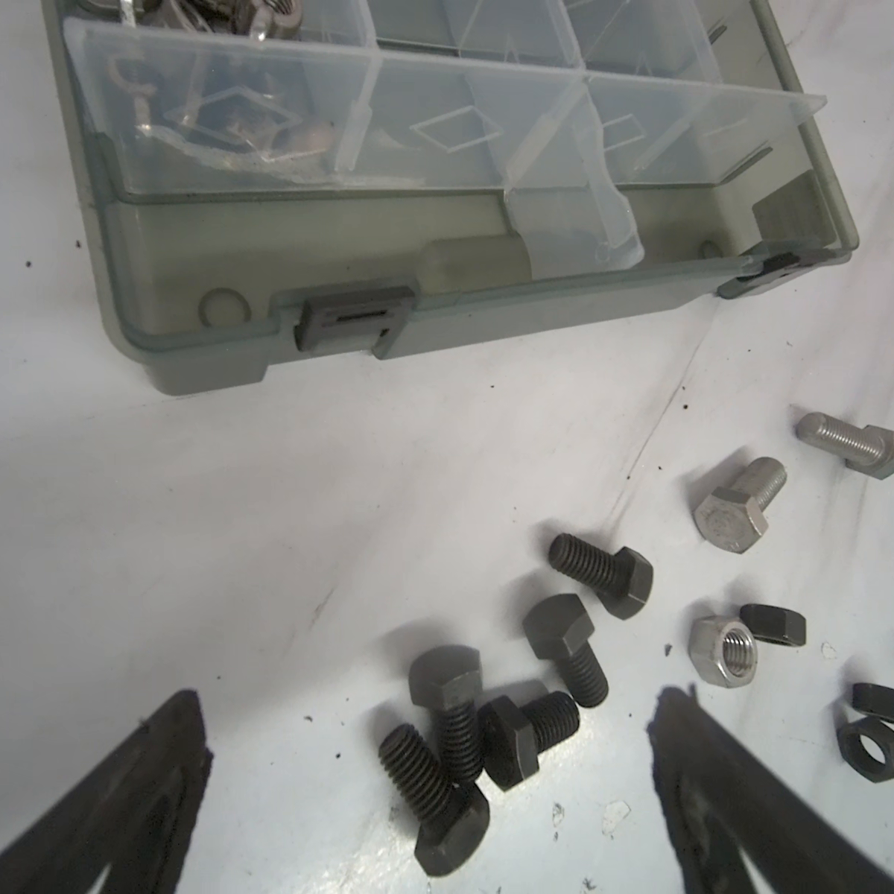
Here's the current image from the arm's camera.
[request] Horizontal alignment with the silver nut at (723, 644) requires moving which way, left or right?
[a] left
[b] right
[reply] b
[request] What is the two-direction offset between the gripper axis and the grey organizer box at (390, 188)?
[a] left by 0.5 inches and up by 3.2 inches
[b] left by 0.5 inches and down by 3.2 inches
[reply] a
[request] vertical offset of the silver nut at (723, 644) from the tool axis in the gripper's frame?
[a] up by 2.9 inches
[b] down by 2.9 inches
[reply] b
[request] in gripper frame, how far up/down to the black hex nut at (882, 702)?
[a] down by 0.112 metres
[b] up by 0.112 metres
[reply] a
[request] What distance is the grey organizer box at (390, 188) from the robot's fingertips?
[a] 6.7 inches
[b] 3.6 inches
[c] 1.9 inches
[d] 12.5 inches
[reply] a
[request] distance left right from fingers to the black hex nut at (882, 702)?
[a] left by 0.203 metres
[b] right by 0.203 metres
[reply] b
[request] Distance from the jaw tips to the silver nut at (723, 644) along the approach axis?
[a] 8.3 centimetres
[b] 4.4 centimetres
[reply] a
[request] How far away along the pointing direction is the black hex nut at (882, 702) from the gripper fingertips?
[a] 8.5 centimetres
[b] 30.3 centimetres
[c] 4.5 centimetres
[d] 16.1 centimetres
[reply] a
